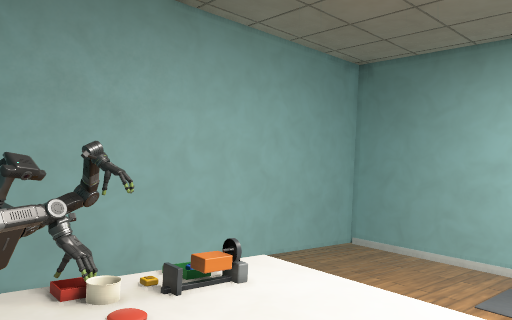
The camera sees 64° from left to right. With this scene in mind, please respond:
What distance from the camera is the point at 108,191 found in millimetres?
4024

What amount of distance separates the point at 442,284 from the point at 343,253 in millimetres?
1591

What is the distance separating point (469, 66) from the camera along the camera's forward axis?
5.48 metres

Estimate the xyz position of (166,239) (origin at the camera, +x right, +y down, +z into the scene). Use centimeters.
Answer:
(-98.5, 87.5, 446.8)

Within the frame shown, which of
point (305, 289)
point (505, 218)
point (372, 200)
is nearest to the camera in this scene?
point (305, 289)

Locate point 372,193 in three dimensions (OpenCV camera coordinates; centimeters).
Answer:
(186.4, 53.6, 649.6)

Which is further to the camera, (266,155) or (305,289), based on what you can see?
(266,155)

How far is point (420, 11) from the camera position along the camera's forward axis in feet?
14.50

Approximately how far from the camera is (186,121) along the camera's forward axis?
4.60 meters

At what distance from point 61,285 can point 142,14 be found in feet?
11.62

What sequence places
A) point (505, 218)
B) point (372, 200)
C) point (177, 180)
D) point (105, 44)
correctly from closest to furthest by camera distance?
point (105, 44) < point (177, 180) < point (505, 218) < point (372, 200)

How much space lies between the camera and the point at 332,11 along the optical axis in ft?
14.92

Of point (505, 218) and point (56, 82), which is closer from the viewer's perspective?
point (56, 82)

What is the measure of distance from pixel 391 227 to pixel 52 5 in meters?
5.27

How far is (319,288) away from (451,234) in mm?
4810

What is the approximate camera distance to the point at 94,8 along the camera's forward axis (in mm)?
3889

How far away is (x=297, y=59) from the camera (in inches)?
228.12

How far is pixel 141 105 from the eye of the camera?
13.888ft

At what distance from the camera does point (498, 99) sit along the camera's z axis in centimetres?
519.8

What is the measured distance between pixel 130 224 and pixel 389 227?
3950 mm

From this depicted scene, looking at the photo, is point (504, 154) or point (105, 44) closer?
point (105, 44)

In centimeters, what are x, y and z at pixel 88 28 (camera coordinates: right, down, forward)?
(-159.1, -124.9, 385.7)

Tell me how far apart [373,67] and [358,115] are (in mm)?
805
